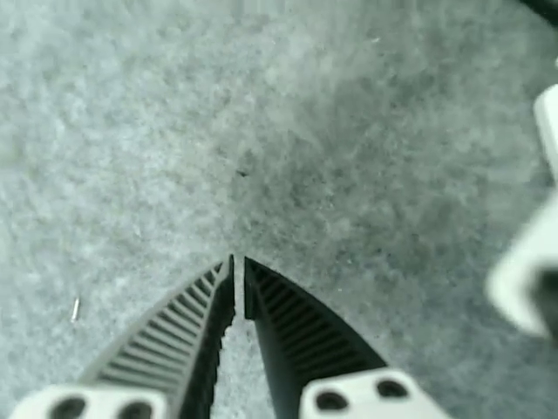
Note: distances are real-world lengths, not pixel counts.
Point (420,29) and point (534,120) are 0.04m apart.
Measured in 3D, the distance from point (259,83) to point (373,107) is 0.04m.
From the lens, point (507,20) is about 0.10m away.
